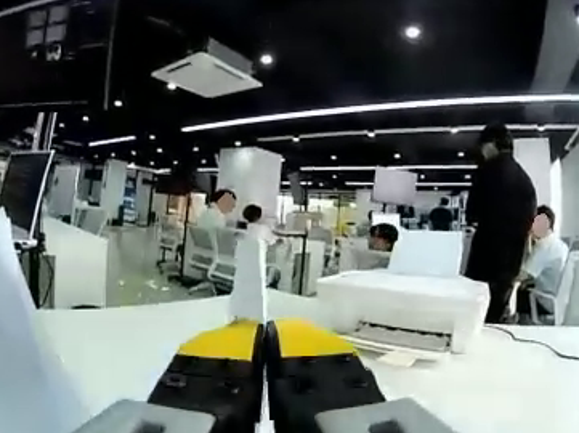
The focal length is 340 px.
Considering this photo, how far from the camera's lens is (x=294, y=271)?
4126mm

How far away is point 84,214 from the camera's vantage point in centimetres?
389.0

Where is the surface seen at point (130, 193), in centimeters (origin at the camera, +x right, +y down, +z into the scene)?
(-244.2, -30.9, 480.1)

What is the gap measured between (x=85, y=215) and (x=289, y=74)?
3240 millimetres

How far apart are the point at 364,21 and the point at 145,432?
3387 millimetres

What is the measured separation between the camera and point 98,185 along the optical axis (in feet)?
15.51

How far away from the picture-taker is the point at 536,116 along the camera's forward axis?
4.09 meters

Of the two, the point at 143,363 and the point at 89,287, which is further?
the point at 89,287

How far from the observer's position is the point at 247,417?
0.201 feet

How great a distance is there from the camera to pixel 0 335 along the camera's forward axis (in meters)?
0.26

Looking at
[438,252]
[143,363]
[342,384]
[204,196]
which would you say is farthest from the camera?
[204,196]

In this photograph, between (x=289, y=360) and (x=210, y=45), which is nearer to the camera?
(x=289, y=360)

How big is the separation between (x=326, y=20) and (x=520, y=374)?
315.8cm

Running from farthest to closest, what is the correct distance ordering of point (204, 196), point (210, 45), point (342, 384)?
point (204, 196) > point (210, 45) > point (342, 384)

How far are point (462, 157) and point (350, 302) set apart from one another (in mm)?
5890

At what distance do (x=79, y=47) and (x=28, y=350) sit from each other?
76.7 centimetres

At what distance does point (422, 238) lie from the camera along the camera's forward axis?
1.03 metres

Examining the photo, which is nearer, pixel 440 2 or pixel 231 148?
pixel 440 2

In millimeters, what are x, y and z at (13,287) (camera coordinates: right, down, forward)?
(-310, 96, 286)

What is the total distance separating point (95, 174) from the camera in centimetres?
470.3

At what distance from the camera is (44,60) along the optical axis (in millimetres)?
680

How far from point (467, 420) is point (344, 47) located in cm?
357.4

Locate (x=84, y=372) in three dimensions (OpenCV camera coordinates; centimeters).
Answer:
(-31.8, 26.6, 42.8)
